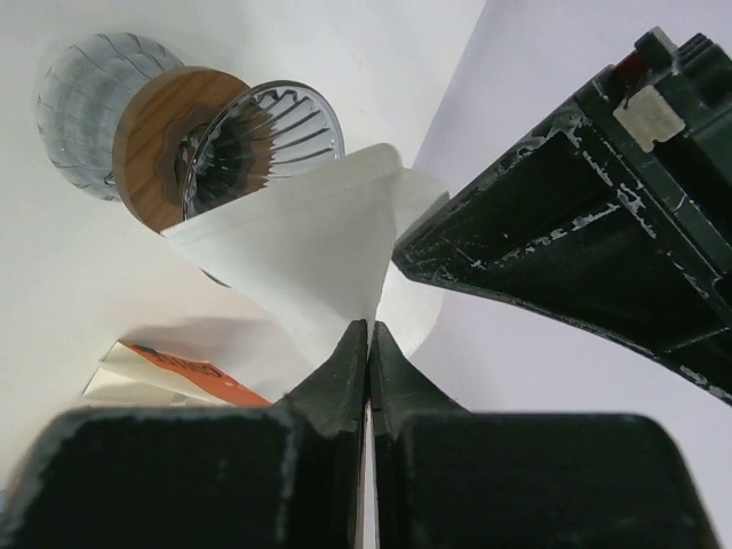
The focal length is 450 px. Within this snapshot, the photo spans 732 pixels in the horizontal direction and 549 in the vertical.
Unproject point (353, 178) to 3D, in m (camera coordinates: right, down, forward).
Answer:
(-0.006, -0.034, 0.155)

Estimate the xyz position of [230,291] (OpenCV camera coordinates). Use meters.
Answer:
(-0.150, 0.014, 0.475)

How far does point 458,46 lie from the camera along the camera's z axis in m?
0.65

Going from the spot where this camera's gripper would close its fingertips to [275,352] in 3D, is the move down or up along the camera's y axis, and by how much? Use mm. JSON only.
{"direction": "down", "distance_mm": 84}

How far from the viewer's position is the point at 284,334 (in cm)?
59.5

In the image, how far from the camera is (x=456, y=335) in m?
0.65

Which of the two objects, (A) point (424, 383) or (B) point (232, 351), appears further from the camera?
(B) point (232, 351)

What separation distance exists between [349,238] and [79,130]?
0.21m

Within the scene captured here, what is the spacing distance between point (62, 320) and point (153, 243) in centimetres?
8.9

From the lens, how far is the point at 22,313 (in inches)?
12.22

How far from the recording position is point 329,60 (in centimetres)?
45.0

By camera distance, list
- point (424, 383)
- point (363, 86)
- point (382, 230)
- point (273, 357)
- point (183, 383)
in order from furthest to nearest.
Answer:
1. point (273, 357)
2. point (363, 86)
3. point (183, 383)
4. point (382, 230)
5. point (424, 383)

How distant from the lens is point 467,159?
0.67 meters

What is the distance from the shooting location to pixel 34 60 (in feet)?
0.84

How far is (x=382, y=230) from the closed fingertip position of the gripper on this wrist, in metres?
0.03

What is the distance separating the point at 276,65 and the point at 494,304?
419 mm

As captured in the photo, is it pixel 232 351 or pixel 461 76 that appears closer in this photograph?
pixel 232 351

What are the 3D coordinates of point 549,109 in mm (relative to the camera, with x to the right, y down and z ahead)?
(253, -239, 630)

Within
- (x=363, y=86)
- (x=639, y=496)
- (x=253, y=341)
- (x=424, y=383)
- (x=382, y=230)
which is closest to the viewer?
(x=639, y=496)

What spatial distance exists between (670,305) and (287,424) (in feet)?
0.36

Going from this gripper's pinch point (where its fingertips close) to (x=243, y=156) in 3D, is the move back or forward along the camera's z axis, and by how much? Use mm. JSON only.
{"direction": "forward", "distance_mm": 124}

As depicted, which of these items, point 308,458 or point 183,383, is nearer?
point 308,458

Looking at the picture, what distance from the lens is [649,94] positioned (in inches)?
2.96

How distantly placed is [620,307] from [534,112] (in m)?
0.60

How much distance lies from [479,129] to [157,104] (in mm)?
543

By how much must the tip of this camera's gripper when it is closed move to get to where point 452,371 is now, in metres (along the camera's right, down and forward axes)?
(0.119, 0.119, 0.500)

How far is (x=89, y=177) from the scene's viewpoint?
0.28 meters
